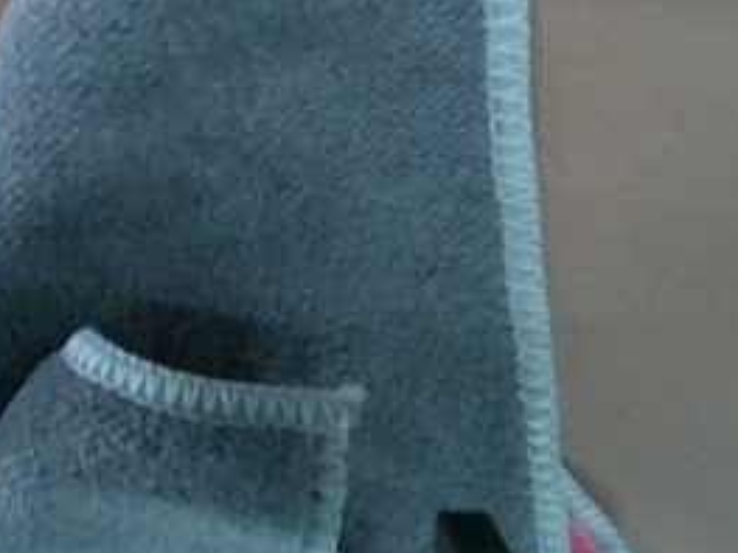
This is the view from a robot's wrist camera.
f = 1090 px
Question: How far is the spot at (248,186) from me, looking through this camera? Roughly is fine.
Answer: Maybe 17 cm.

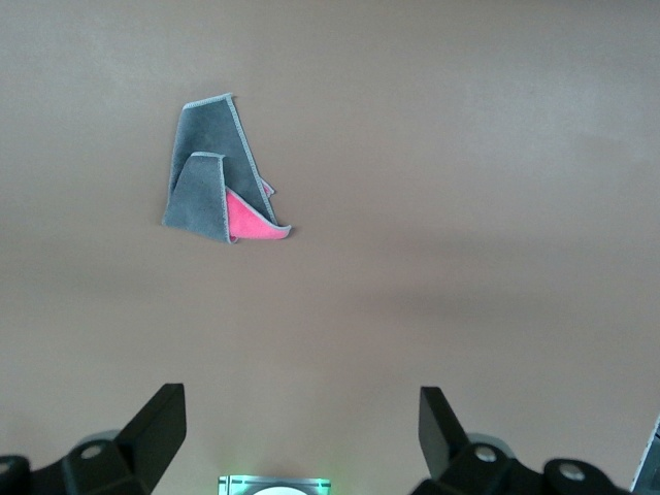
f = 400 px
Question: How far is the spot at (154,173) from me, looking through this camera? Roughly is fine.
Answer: Maybe 55 cm.

